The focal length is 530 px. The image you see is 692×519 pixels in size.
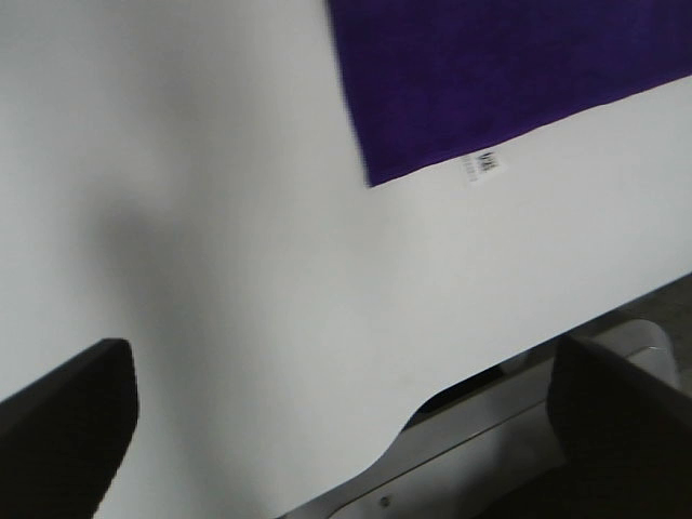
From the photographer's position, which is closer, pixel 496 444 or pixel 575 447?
pixel 575 447

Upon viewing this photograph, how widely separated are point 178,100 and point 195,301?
9.3 cm

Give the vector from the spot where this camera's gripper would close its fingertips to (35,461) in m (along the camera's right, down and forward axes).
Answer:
(-0.048, 0.003, -0.038)

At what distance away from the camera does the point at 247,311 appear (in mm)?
260

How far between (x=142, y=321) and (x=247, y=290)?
4.9 centimetres

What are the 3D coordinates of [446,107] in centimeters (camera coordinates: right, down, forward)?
(5.2, -6.5, 27.1)

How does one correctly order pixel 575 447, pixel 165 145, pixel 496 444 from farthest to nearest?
pixel 496 444
pixel 165 145
pixel 575 447

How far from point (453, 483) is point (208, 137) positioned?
0.232m

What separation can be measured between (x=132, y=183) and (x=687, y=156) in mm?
310

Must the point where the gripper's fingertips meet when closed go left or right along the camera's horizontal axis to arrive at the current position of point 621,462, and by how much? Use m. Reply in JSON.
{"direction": "right", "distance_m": 0.049}

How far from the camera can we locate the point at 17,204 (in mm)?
229

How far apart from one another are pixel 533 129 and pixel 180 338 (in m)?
0.210

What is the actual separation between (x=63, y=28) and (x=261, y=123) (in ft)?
0.293

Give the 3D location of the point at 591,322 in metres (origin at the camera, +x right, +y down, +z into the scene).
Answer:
(0.149, 0.052, 0.323)

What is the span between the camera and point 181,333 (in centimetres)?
25.4

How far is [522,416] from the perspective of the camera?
0.312m

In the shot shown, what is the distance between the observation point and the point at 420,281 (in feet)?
0.925

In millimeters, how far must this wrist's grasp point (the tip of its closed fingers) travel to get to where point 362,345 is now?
160

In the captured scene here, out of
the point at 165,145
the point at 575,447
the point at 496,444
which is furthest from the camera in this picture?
the point at 496,444

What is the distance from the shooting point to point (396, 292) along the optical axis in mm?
279

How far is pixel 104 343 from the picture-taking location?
0.370 feet

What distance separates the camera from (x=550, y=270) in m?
0.302

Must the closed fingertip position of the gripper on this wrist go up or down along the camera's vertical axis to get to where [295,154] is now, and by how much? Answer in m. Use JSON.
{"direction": "up", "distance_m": 0.071}

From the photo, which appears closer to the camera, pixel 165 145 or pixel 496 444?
pixel 165 145

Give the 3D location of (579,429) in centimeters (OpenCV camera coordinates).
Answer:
(4.8, 3.9, 11.0)

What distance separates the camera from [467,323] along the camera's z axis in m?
0.293

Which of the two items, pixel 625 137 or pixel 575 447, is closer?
pixel 575 447
